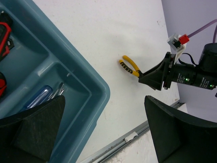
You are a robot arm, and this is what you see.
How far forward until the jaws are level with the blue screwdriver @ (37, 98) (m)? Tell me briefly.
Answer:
Roughly 0.057 metres.
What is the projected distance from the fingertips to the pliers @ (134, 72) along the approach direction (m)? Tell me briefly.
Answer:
Close to 0.231 metres.
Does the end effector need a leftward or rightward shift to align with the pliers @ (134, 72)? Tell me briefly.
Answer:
Hmm, right.
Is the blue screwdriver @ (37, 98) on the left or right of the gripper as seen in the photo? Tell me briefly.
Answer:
Looks like left.
